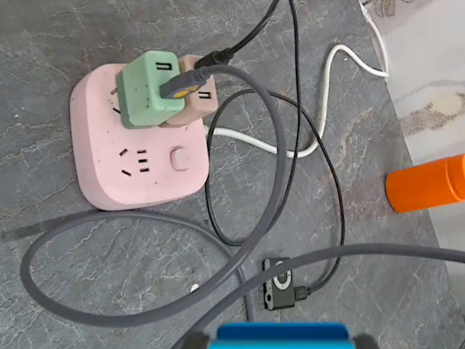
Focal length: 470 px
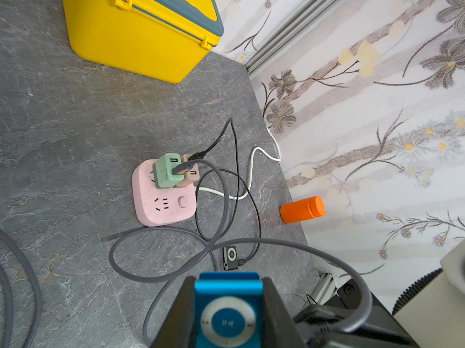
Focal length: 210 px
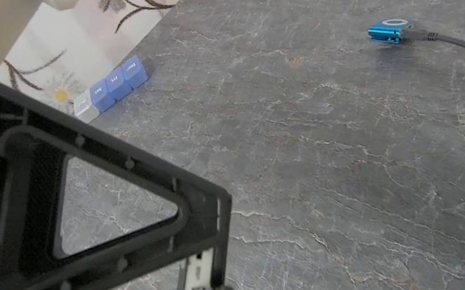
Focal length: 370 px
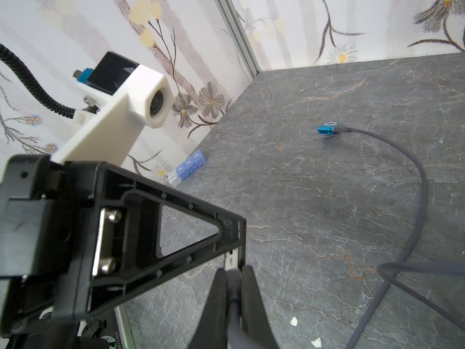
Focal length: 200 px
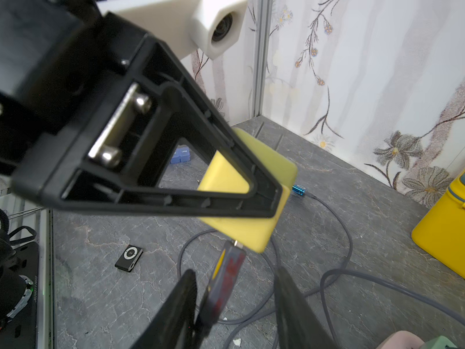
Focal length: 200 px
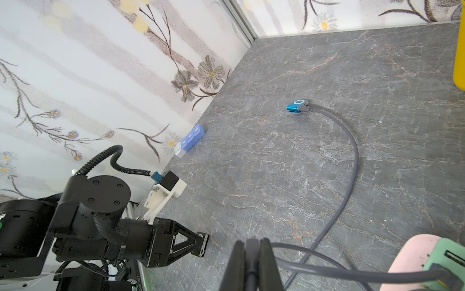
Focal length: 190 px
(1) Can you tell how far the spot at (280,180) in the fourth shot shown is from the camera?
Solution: Estimated at 36.7 cm.
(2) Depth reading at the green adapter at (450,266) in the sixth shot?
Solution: Around 13.3 cm.
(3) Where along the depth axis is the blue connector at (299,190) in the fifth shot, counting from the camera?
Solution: Roughly 47.9 cm.
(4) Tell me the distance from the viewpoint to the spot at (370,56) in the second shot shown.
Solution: It's 59.8 cm away.
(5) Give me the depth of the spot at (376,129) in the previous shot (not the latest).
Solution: Somewhere near 53.3 cm.
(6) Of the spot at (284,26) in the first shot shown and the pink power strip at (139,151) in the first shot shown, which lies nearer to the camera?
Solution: Pretty sure it's the pink power strip at (139,151) in the first shot shown.
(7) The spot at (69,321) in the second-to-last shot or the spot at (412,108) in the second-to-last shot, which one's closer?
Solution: I'd say the spot at (69,321) in the second-to-last shot.
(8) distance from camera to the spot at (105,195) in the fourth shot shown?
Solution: Its depth is about 9.0 cm.
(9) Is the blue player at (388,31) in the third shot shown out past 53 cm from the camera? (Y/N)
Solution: N.
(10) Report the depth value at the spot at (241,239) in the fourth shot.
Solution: Depth: 10.5 cm.
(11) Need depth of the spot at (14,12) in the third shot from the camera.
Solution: It's 12.4 cm away.
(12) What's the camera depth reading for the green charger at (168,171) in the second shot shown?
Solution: Roughly 30.4 cm from the viewpoint.
